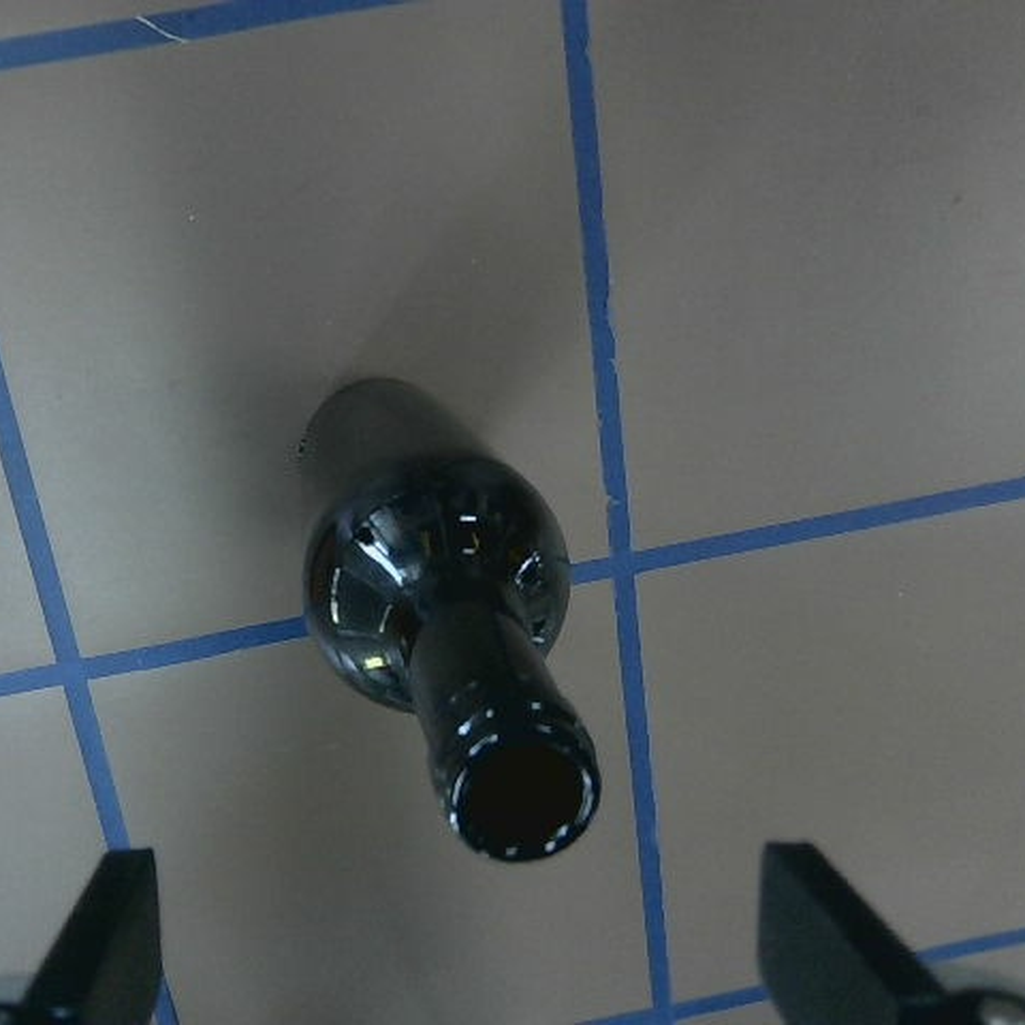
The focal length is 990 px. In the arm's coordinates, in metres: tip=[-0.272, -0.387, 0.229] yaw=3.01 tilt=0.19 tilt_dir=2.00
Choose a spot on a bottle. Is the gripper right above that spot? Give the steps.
Bottle: at (438, 560)
Where the gripper would land: (429, 790)
Gap right in the image ≈ 0.012 m
Gap up in the image ≈ 0.022 m
Image right, in the arm's axes = (cos(yaw), sin(yaw)) = (cos(3.01), sin(3.01)) = (-0.991, 0.131)
Image up, in the arm's axes = (-sin(yaw), cos(yaw)) = (-0.131, -0.991)
Move = gap right · image right + gap up · image up = 0.012 · (-0.991, 0.131) + 0.022 · (-0.131, -0.991) = (-0.015, -0.020) m
New position = tip + move = (-0.272, -0.387) + (-0.015, -0.020) = (-0.287, -0.407) m
Length of the move = √((-0.015)² + (-0.020)²) = 0.025 m
Lined up (within 0.02 m)? 0.025 ≥ 0.02, so no
